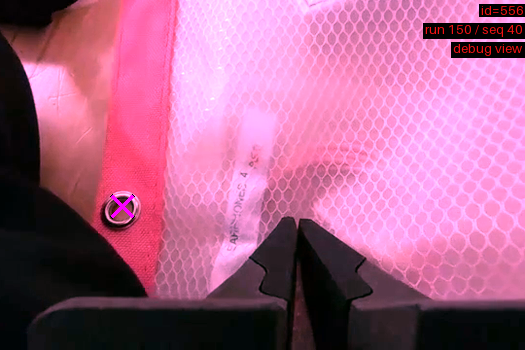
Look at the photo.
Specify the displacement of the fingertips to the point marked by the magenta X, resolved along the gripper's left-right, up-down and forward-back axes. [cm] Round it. 7 to the left; 1 up; 1 forward
